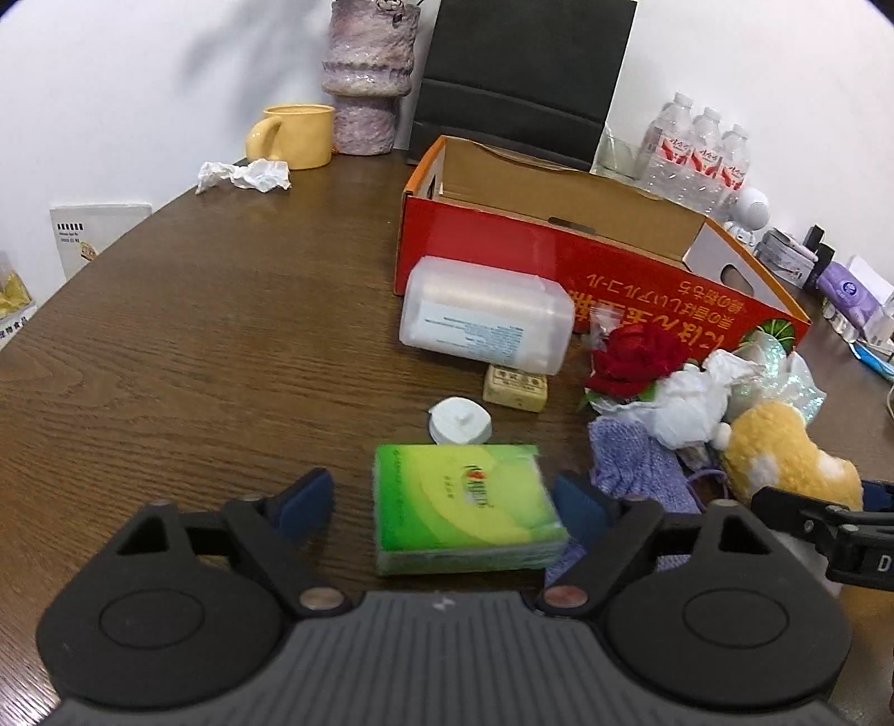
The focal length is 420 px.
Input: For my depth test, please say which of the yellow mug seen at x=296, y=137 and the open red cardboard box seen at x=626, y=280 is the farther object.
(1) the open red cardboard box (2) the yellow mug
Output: (2)
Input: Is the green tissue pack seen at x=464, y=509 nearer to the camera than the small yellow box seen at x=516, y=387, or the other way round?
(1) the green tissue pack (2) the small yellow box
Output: (1)
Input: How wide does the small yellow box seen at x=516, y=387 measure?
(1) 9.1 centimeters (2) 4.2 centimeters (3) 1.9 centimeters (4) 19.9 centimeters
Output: (3)
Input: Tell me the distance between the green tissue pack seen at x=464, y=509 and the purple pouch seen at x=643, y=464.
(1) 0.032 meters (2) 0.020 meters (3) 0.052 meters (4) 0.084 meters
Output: (4)
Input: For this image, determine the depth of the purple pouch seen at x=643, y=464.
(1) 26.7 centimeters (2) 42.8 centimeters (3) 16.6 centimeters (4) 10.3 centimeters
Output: (3)
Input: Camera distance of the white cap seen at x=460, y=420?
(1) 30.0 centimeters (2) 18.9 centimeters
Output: (2)
